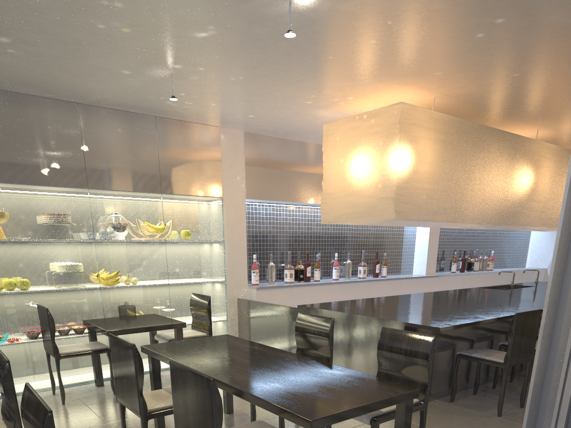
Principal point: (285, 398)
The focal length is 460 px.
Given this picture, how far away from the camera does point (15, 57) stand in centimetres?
148

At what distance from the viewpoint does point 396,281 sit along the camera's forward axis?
338 centimetres

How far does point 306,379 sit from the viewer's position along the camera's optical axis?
121cm

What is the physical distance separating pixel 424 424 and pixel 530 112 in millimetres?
1721

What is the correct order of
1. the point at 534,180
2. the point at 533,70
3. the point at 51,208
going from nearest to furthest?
the point at 533,70
the point at 51,208
the point at 534,180

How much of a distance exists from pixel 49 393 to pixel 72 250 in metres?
0.66

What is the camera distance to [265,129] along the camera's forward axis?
2391mm

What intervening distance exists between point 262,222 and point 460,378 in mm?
1524

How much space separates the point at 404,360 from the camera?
1359 mm

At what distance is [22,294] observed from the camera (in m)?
2.00

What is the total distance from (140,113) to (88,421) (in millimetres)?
1435

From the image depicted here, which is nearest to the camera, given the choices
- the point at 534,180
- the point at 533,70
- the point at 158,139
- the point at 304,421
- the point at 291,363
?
the point at 304,421

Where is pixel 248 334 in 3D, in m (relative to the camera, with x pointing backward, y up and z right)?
(-2.66, 0.37, -0.21)

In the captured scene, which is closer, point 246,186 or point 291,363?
point 291,363

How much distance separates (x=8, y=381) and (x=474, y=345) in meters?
1.87

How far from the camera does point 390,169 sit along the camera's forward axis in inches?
71.7

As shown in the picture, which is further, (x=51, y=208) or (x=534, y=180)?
(x=534, y=180)

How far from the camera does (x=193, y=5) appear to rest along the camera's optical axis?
1153 mm

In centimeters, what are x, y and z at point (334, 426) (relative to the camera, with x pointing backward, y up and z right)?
(-175, -11, 19)

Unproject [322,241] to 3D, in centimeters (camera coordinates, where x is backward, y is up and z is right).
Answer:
(-312, 107, 25)

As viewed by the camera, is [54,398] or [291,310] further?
[291,310]

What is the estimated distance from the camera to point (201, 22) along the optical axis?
4.08ft

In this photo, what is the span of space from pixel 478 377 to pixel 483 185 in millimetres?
919
